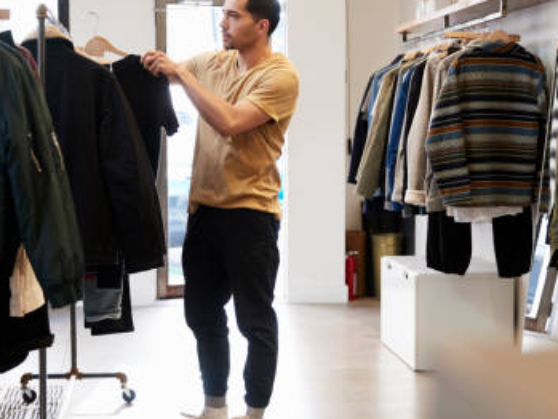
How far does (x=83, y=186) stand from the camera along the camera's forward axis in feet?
9.26

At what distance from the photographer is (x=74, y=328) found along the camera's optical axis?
397 centimetres

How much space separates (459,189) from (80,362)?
2.06 meters

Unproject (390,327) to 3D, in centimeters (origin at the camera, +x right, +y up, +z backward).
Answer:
(59, -62, -487)

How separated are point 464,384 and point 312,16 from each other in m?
5.81

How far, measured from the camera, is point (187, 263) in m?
3.26

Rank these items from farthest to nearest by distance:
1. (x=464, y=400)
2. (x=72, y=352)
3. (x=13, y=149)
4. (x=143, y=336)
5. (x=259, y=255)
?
1. (x=143, y=336)
2. (x=72, y=352)
3. (x=259, y=255)
4. (x=13, y=149)
5. (x=464, y=400)

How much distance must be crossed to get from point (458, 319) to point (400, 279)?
1.25 ft

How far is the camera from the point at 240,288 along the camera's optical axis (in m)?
3.15

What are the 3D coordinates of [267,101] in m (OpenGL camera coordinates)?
(-0.04, 0.36, -3.08)

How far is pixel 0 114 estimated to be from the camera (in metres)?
2.38

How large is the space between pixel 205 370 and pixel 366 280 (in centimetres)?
362

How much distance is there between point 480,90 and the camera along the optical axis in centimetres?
393

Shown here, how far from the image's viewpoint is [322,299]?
6.49 metres

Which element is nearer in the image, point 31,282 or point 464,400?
point 464,400

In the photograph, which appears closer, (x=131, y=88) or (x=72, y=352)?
(x=131, y=88)

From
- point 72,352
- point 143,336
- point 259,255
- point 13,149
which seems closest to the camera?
point 13,149

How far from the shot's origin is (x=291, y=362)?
464 cm

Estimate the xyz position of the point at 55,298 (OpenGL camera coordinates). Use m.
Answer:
(-0.57, -0.23, -2.38)

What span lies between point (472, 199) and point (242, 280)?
48.0 inches

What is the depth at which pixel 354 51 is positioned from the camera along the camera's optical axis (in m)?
7.03

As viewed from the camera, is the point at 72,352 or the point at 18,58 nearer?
the point at 18,58

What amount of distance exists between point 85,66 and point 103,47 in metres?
0.58
